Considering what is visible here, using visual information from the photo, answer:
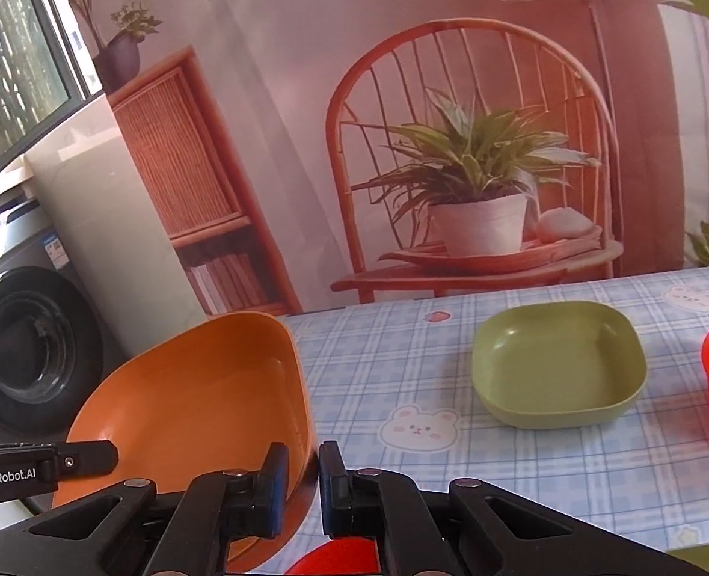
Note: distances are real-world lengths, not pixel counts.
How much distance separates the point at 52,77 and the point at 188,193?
982mm

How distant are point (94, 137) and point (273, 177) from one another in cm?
73.2

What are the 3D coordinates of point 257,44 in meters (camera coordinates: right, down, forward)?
(-0.127, -0.354, 0.569)

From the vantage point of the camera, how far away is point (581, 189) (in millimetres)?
579

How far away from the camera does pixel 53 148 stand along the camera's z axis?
3.538 ft

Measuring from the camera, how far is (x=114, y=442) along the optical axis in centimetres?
18.8

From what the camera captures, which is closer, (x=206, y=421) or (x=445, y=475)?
(x=206, y=421)

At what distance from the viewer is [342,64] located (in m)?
0.565

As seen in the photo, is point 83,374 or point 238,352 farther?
point 83,374

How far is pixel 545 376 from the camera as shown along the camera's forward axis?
1.185 ft

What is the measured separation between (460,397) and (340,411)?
0.111 m

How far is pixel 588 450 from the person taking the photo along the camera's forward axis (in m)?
0.282

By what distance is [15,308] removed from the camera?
3.379ft

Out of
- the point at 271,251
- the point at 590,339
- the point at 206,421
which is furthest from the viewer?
the point at 271,251

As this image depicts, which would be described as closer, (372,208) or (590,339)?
(590,339)

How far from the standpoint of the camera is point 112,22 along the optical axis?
1.881ft

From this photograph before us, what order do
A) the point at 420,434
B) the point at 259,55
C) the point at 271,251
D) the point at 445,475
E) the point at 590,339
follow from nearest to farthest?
the point at 445,475 < the point at 420,434 < the point at 590,339 < the point at 259,55 < the point at 271,251

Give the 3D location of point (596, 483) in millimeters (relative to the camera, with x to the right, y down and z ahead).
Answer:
(170, 126, 255)

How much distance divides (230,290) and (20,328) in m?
0.816

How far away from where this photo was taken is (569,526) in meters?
0.065

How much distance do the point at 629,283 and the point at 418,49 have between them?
0.388m

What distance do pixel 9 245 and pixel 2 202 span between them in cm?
16.4

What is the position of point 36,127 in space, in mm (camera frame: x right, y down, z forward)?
(-1046, -593, 1179)
